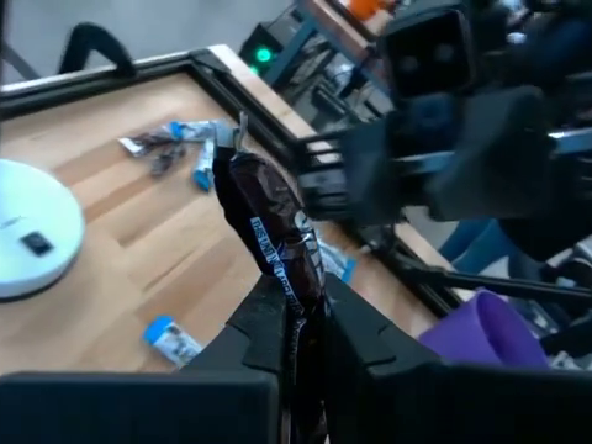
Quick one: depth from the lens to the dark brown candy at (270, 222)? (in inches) I'd estimate 3.7 in.
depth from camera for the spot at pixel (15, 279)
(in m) 0.284 m, roughly.
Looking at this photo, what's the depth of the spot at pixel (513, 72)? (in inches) It's roughly 9.9 in from the lens.
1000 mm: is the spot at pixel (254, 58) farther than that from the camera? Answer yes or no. Yes
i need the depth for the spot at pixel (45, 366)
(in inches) It's roughly 11.5 in from the lens.
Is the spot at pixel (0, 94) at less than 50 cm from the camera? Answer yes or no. Yes
